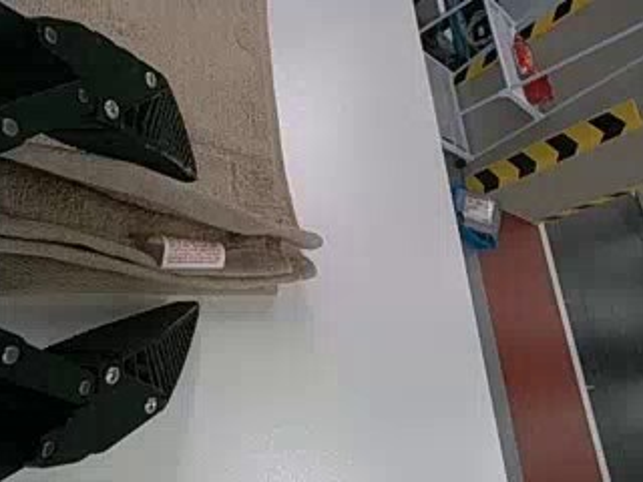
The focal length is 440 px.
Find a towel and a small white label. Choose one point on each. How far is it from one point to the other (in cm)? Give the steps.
Towel: at (81, 205), depth ≈ 18.8 cm
Small white label: at (187, 256), depth ≈ 20.5 cm
Difference in the image plane ≈ 4.6 cm
Depth difference = 20.5 - 18.8 = 1.7 cm
Straight-line distance = sqrt(difference in the image plane^2 + depth difference^2) = sqrt(4.6^2 + 1.7^2) = 4.9 cm
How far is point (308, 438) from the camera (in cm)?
23.1
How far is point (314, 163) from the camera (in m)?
0.31
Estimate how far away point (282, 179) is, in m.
0.27
